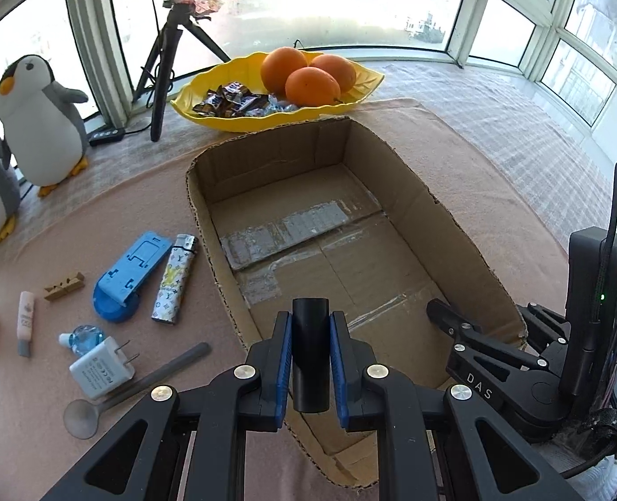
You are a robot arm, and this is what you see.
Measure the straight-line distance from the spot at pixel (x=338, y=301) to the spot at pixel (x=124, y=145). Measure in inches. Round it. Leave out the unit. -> 14
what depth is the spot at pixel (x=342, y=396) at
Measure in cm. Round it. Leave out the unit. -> 7
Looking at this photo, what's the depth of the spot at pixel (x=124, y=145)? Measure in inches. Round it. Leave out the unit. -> 12
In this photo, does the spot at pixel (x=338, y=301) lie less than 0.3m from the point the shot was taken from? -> Yes
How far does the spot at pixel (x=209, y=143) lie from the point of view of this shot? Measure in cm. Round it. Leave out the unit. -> 31
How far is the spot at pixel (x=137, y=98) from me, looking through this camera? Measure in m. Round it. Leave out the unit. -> 0.33
